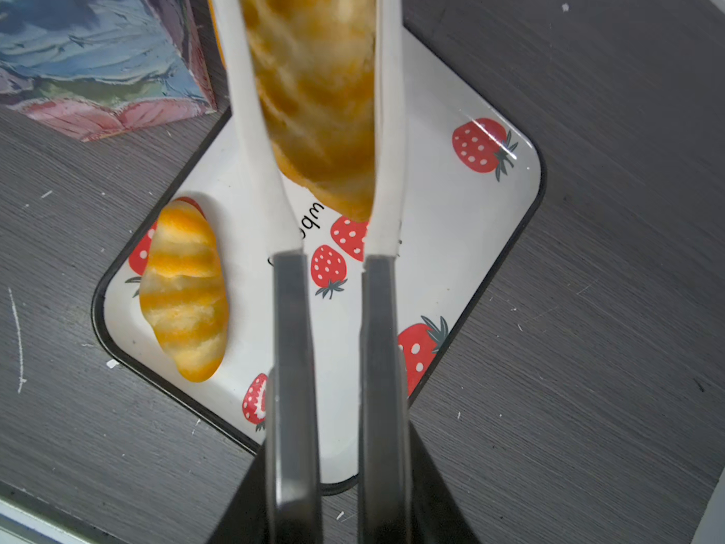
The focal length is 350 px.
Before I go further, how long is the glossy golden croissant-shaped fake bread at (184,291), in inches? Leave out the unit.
5.1
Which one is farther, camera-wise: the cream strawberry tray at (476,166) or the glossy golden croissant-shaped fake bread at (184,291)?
cream strawberry tray
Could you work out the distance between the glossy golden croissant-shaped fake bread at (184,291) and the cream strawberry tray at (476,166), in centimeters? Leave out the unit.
27.2
